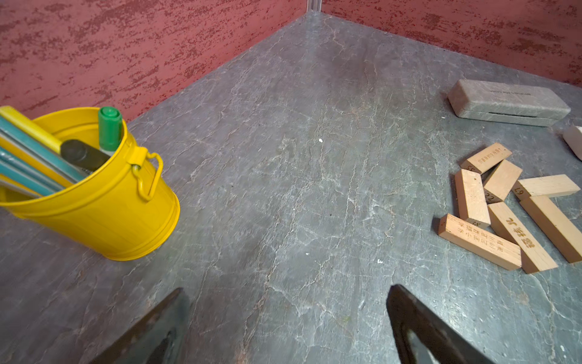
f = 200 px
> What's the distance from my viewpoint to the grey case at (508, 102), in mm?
It's roughly 339 mm from the lens.
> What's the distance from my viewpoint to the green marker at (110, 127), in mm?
It's roughly 160 mm from the lens.
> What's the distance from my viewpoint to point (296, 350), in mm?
It's roughly 183 mm from the lens.
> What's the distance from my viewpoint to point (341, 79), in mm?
It's roughly 426 mm from the lens.
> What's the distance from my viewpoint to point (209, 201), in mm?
It's roughly 262 mm from the lens.
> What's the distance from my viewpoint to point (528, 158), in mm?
It's roughly 320 mm from the lens.
